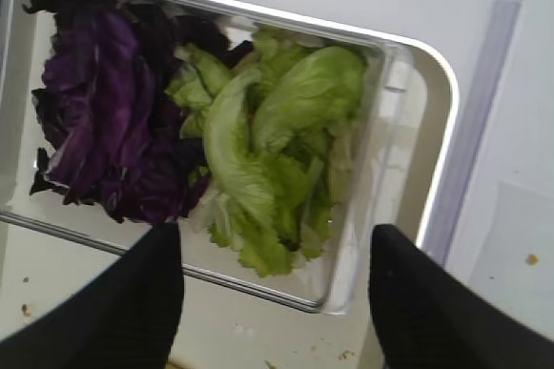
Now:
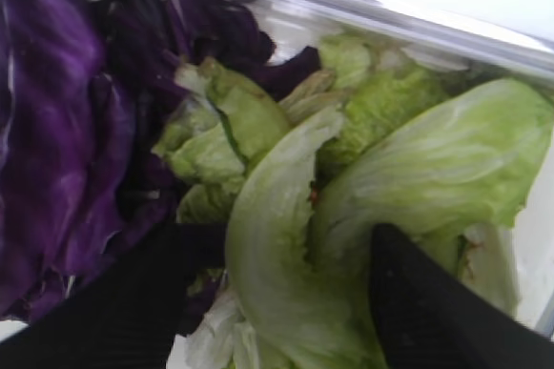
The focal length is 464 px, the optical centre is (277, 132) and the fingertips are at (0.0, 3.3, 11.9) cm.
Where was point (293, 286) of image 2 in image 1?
[240, 161]
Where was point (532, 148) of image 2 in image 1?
[352, 82]
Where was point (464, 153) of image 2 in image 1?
[314, 81]
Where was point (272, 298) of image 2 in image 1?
[229, 168]
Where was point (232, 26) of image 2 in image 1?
[204, 31]
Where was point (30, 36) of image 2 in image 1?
[105, 36]
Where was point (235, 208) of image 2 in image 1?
[207, 121]
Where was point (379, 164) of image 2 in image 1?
[277, 92]
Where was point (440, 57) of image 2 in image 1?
[308, 40]
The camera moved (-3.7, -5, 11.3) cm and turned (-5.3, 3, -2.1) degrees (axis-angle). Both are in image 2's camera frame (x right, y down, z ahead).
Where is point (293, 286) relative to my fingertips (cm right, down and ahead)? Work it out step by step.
Match in image 1: (240, 161)
Lens distortion: small
Corrected for the turn = (240, 161) rotated by (5.3, -3, 2.1) degrees = (215, 116)
Parallax in y = 116 - 286 = -170 px
Pixels from centre = 116 - 132 = -16 px
Depth = (focal length × move down - pixels from centre × move ahead) / parallax = (464 × (-5) - (-16) × 11.3) / (-170) = (-2320 - (-180.8)) / (-170) = -2139.2 / (-170) = 12.6 cm
Right of the camera = (x - centre x) × depth / focal length = (293 - 277) × 12.6 / 464 = 0.4 cm
Down from the camera = (y - centre y) × depth / focal length = (286 - 132) × 12.6 / 464 = 4.2 cm
From the fingertips = (right, down, depth) - fingertips = (0.4, 4.2, 12.6) - (0.0, 3.3, 11.9) = (0.4, 0.9, 0.7) cm
Is that point where the fingertips would close? maybe
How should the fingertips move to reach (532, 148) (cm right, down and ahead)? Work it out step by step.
Match in image 1: (352, 82)
Lens distortion: small
Corrected for the turn = (352, 82) rotated by (5.3, -3, 2.1) degrees = (331, 41)
Parallax in x = 331 - 532 = -201 px
Pixels from centre = 331 - 277 = 54 px
Depth = (focal length × move right - pixels from centre × move ahead) / parallax = (464 × (-3.7) - 54 × 11.3) / (-201) = (-1716.8 - 610.2) / (-201) = -2327 / (-201) = 11.6 cm
Right of the camera = (x - centre x) × depth / focal length = (532 - 277) × 11.6 / 464 = 6.4 cm
Down from the camera = (y - centre y) × depth / focal length = (148 - 132) × 11.6 / 464 = 0.4 cm
From the fingertips = (right, down, depth) - fingertips = (6.4, 0.4, 11.6) - (0.0, 3.3, 11.9) = (6.4, -2.9, -0.3) cm
Is that point where the fingertips would close? no
